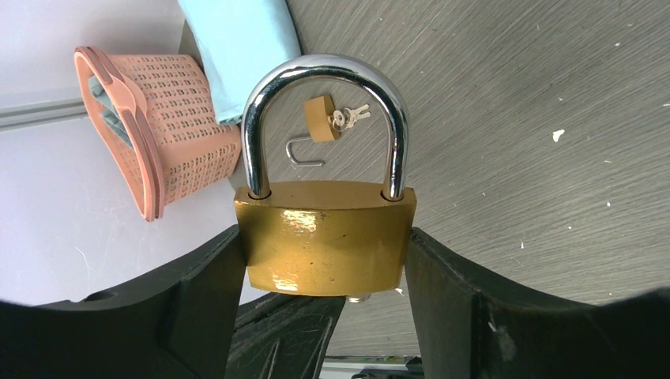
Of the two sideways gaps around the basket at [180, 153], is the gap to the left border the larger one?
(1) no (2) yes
(1) no

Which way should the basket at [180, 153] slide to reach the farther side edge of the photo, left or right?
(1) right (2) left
(1) right

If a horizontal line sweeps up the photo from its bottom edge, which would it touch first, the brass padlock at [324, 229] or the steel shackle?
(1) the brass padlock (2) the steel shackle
(1) the brass padlock

